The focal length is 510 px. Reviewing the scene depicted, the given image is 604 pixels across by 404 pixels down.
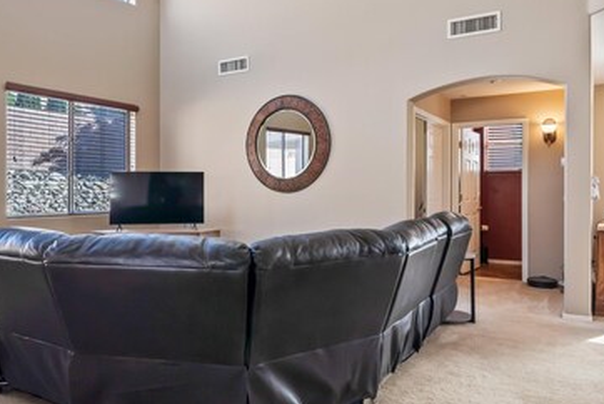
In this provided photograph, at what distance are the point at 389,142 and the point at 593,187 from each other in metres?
1.89

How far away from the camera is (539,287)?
6.02 m

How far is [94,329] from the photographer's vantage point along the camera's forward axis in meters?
2.20

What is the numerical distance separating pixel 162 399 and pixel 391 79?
13.4 feet

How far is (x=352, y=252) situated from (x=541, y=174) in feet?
16.6

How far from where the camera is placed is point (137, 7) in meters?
6.60

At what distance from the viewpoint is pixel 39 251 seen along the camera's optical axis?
2212 mm

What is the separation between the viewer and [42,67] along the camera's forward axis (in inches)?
217

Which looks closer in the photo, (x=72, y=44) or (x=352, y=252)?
(x=352, y=252)

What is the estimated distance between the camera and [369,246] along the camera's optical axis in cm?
240

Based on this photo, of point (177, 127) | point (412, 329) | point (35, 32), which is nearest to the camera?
point (412, 329)

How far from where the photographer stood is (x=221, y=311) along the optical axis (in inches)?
81.6

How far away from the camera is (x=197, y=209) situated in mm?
5937

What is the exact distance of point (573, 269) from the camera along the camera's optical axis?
458 cm

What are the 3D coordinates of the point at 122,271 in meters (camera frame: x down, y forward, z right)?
(0.28, 2.05, -0.74)

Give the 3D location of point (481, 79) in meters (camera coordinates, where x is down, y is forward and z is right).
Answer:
(-1.20, 4.97, 1.74)

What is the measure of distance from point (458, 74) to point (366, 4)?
1.31 m

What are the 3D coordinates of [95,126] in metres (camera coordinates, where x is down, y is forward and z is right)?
(-0.95, 6.20, -2.58)

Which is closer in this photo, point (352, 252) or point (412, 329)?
point (352, 252)

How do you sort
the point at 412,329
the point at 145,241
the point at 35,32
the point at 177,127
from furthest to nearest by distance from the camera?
the point at 177,127
the point at 35,32
the point at 412,329
the point at 145,241

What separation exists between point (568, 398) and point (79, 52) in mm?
5862

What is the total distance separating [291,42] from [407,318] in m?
3.83

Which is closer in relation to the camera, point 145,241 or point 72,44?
point 145,241
